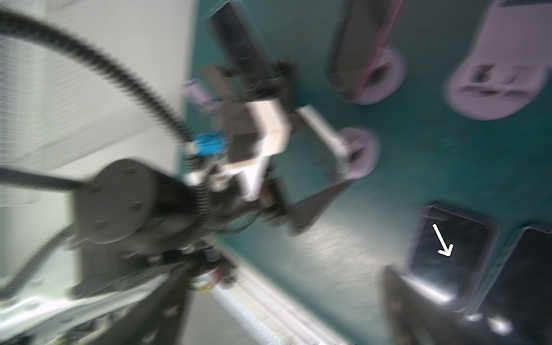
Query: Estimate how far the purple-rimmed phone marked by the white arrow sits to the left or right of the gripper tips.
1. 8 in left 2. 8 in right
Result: 2
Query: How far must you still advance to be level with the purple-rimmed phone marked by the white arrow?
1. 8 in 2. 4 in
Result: 2
